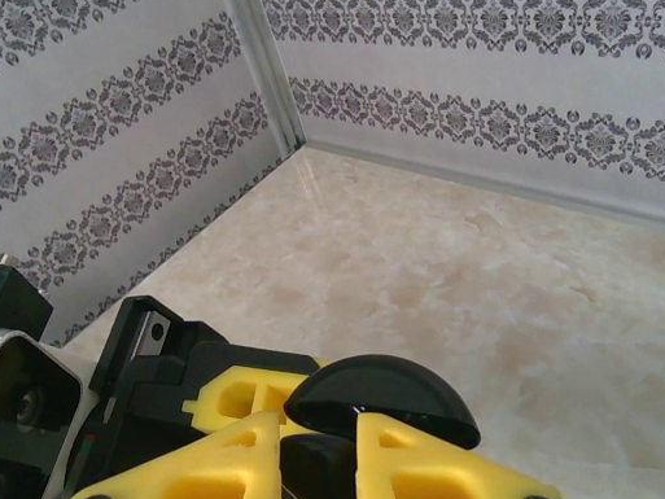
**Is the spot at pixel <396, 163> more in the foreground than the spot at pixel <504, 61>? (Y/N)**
N

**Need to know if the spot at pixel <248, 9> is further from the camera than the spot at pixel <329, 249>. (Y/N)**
Y

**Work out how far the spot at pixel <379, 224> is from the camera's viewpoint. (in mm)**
674 mm

